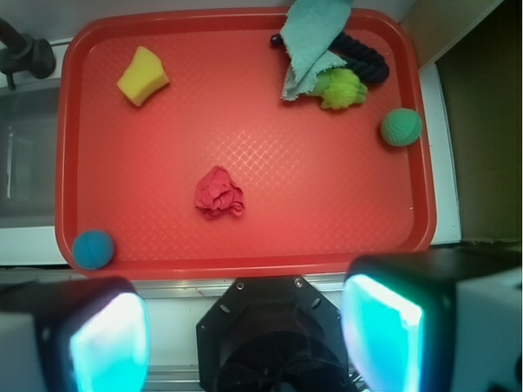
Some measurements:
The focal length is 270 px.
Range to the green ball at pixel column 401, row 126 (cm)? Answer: 27.8 cm
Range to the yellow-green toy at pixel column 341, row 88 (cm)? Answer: 27.6 cm
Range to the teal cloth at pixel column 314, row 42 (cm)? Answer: 27.1 cm
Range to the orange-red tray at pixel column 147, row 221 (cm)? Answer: 29.1 cm
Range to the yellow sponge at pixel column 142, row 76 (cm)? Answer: 27.5 cm
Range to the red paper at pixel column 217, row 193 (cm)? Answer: 25.4 cm
